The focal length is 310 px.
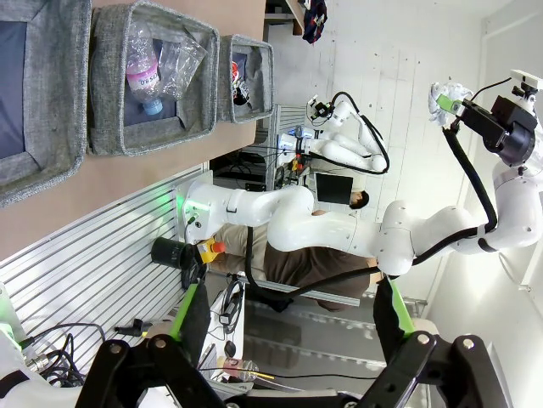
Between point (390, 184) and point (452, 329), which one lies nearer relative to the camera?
point (452, 329)

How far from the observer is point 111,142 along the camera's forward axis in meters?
0.370

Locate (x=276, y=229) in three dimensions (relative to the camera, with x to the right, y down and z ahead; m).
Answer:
(0.006, 0.058, 0.868)

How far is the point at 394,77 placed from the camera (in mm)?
3060

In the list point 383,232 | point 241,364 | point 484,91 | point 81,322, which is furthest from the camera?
point 484,91

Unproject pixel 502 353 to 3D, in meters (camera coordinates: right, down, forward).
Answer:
(1.784, 1.127, 1.730)

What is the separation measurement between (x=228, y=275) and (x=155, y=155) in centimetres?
80.7

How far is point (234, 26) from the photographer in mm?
763

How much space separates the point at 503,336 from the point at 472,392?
8.628 feet

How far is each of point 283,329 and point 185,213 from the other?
3.263 metres

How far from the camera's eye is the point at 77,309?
1.840 feet

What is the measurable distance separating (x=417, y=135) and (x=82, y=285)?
11.462 ft

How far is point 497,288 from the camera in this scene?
2083 millimetres

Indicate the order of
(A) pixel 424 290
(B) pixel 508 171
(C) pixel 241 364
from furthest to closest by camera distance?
1. (A) pixel 424 290
2. (C) pixel 241 364
3. (B) pixel 508 171

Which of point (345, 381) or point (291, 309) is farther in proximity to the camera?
point (291, 309)

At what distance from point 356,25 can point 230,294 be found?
3.189 m

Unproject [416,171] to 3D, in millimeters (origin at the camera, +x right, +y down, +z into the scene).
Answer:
(1671, -439, 3346)

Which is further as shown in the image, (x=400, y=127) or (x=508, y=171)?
(x=400, y=127)

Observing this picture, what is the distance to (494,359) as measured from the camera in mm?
1813

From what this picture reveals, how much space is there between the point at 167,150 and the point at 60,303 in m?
0.400

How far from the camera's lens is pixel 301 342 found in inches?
140.77

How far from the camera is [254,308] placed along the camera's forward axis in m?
4.147

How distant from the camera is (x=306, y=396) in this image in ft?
0.265
